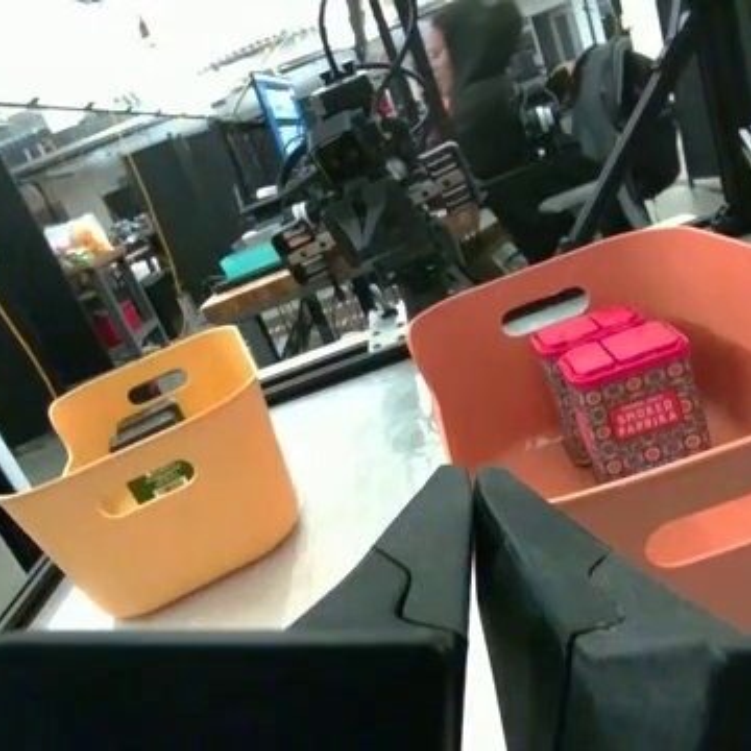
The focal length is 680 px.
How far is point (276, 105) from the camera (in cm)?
315.9
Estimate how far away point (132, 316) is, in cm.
462.5
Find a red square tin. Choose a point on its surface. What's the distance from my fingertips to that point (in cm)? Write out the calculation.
Where the fingertips would meet: at (476, 500), depth ~ 11.0 cm
Red square tin: at (628, 378), depth ~ 36.7 cm
Forward = object depth - fingertip depth = 36.7 - 11.0 = 25.7 cm
Right of the fingertips ~ 10.7 cm
Down from the fingertips ~ -2.1 cm
Distance = sqrt(forward**2 + right**2 + down**2) = sqrt(25.7**2 + 10.7**2 + (-2.1)**2) = 27.9 cm
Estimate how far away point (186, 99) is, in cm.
428.2
